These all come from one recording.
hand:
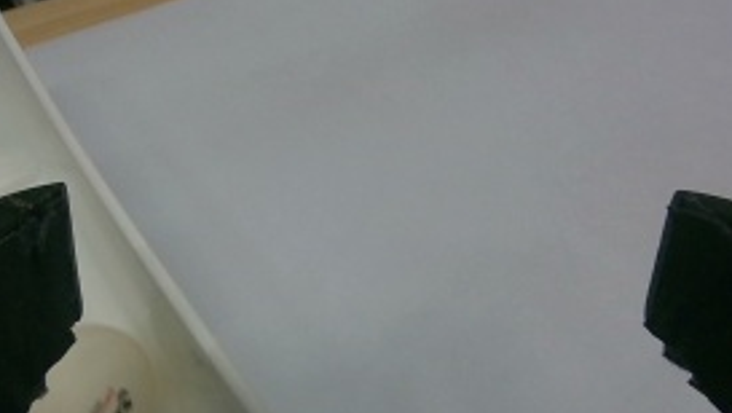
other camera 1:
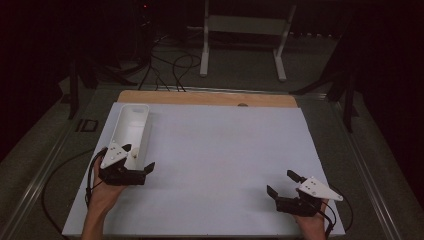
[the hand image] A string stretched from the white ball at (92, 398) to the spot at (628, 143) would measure 26.9 cm.
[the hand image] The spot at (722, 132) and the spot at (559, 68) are 8.9 cm apart.
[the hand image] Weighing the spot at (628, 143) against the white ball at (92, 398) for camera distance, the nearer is the white ball at (92, 398).
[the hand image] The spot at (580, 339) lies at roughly 22.6 cm from the camera.
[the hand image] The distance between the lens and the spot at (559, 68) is 34.9 cm.
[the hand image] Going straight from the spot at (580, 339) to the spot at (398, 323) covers 6.8 cm.
